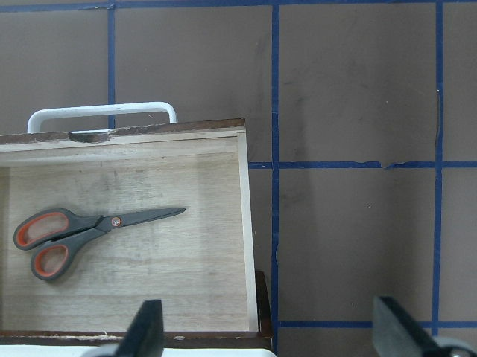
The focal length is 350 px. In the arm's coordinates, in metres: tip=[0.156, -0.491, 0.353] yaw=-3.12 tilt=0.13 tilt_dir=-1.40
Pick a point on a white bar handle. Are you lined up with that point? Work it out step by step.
White bar handle: at (45, 114)
Spot straight below the gripper: (255, 225)
Gap right in the image ≈ -0.230 m
Gap up in the image ≈ 0.140 m
Image right, in the arm's axes = (cos(yaw), sin(yaw)) = (cos(-3.12), sin(-3.12)) = (-1.000, -0.022)
Image up, in the arm's axes = (-sin(yaw), cos(yaw)) = (0.022, -1.000)
Move = gap right · image right + gap up · image up = -0.230 · (-1.000, -0.022) + 0.140 · (0.022, -1.000) = (0.233, -0.135) m
Target = tip + move = (0.156, -0.491) + (0.233, -0.135) = (0.389, -0.626) m
Distance to move = √(0.233² + (-0.135)²) = 0.269 m
Lined up (within 0.02 m)? 0.269 ≥ 0.02, so no
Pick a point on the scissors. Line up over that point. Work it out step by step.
Scissors: at (57, 230)
Spot straight below the gripper: (255, 225)
Gap right in the image ≈ -0.227 m
Gap up in the image ≈ 0.010 m
Image right, in the arm's axes = (cos(yaw), sin(yaw)) = (cos(-3.12), sin(-3.12)) = (-1.000, -0.022)
Image up, in the arm's axes = (-sin(yaw), cos(yaw)) = (0.022, -1.000)
Move = gap right · image right + gap up · image up = -0.227 · (-1.000, -0.022) + 0.010 · (0.022, -1.000) = (0.227, -0.005) m
Target = tip + move = (0.156, -0.491) + (0.227, -0.005) = (0.383, -0.496) m
Distance to move = √(0.227² + (-0.005)²) = 0.227 m
Lined up before moving (within 0.02 m)? 0.227 ≥ 0.02, so no
